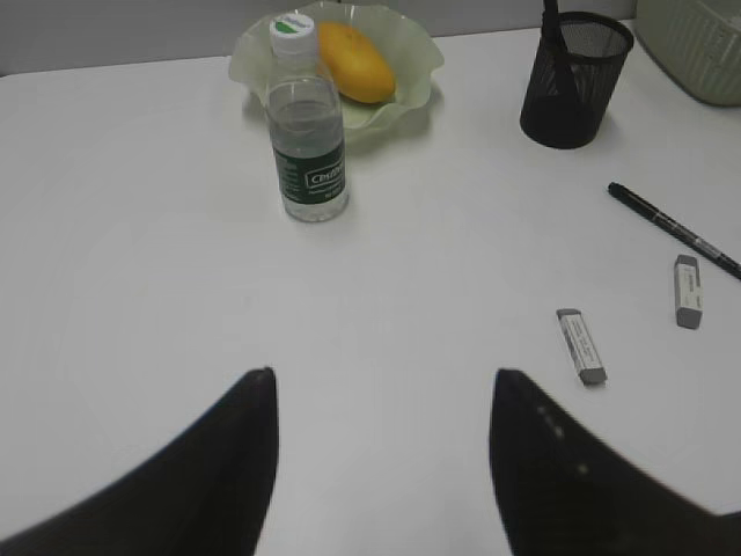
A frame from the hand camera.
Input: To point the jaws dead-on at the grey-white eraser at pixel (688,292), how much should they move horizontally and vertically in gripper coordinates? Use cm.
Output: Move 24.0 cm to the right and 10.8 cm down.
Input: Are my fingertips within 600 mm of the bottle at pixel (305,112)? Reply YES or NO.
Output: YES.
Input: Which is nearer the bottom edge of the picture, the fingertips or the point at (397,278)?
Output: The fingertips are nearer the bottom of the picture than the point at (397,278).
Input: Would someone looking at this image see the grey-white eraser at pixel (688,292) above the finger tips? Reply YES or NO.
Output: YES.
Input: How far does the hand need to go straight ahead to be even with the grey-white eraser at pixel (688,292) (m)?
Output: About 0.306 m.
